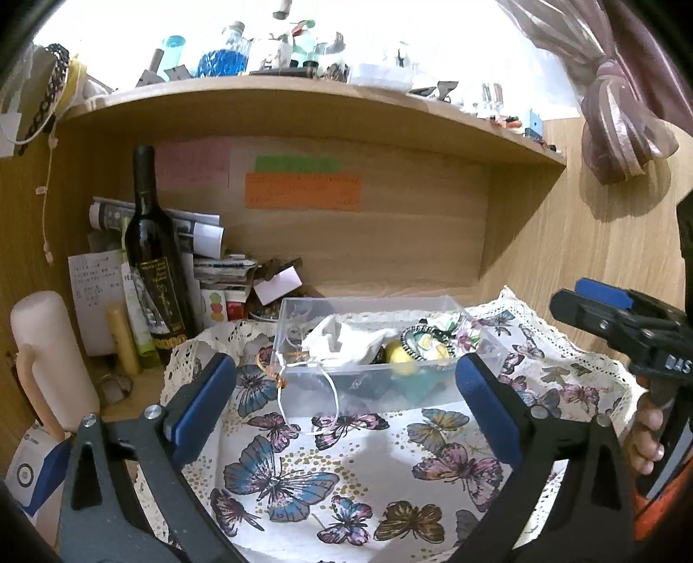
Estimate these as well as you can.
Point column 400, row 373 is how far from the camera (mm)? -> Close to 244 millimetres.
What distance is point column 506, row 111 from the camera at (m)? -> Its depth is about 0.421 metres.
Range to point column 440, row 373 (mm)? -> About 253 millimetres.
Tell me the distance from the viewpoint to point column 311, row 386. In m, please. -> Estimated at 0.236 metres.
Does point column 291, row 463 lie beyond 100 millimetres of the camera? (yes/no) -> Yes
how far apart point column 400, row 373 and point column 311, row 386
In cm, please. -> They're about 8.7 centimetres apart.
